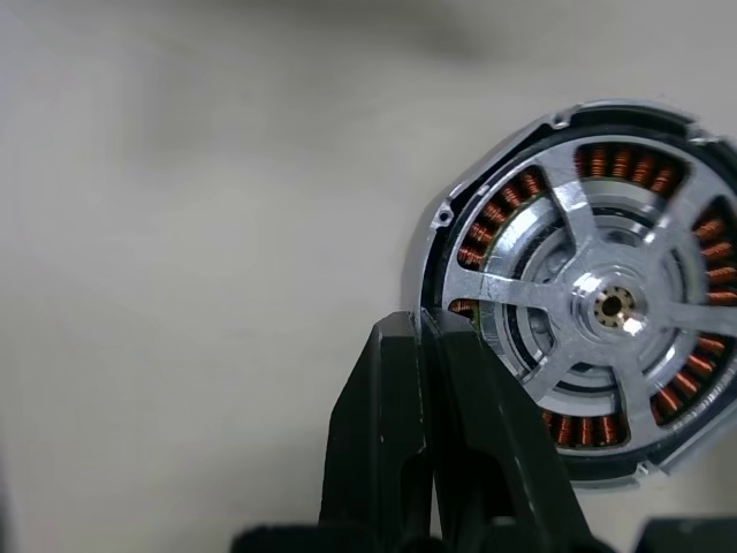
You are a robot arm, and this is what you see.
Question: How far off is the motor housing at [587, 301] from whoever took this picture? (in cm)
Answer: I'd say 10.7 centimetres.

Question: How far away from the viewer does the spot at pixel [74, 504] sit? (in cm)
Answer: 10.5 centimetres, roughly.

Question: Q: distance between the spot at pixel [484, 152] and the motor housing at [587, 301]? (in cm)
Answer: They're about 5.0 centimetres apart.

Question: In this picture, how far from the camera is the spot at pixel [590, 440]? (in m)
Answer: About 0.114 metres from the camera.

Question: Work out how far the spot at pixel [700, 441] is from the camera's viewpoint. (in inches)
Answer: Roughly 4.5 inches from the viewpoint.

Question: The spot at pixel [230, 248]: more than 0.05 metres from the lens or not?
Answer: yes

